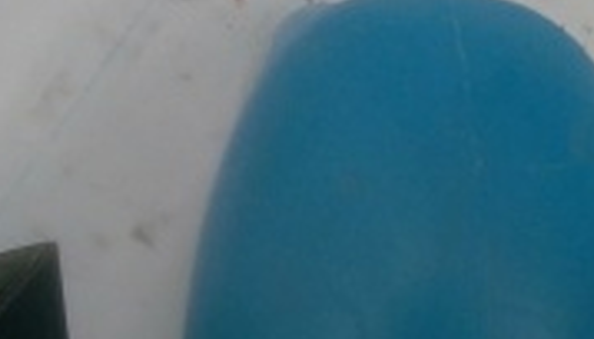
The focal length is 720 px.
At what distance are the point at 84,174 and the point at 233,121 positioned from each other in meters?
0.052

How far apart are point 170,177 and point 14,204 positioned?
52mm

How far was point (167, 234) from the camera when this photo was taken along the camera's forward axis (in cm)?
23.9

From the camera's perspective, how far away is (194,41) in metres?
0.228

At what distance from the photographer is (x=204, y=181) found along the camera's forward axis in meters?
0.237

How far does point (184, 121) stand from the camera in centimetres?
23.3

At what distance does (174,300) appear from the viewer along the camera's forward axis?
0.798ft

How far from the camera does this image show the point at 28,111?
0.753ft

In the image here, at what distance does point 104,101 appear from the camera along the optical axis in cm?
23.0

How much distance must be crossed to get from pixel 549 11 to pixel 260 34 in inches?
3.61

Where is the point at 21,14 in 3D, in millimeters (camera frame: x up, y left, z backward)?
(47, 85, -224)

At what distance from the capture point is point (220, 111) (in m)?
0.233

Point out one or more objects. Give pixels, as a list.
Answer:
- bottle [433,250]

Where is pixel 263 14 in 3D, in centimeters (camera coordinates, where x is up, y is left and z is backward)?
(4.8, 1.0, -22.8)

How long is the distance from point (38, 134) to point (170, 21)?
0.056 meters
